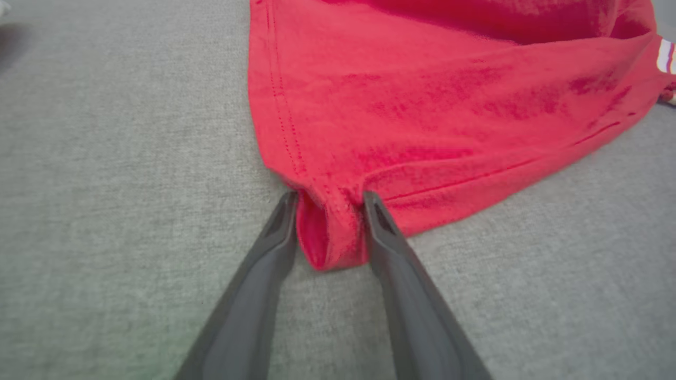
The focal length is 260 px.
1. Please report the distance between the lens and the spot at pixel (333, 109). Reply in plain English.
The distance from the camera to the spot at pixel (333, 109) is 5.2 inches.
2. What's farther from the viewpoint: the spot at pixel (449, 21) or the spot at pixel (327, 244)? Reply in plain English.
Depth comparison of the spot at pixel (449, 21) and the spot at pixel (327, 244): the farther is the spot at pixel (449, 21).
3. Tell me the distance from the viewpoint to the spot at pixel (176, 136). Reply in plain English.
The z-distance from the camera to the spot at pixel (176, 136) is 4.5 inches.
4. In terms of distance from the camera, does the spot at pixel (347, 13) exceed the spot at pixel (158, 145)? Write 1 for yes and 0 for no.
1
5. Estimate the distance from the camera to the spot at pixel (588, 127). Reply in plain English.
Seen from the camera, the spot at pixel (588, 127) lies at a depth of 5.6 inches.
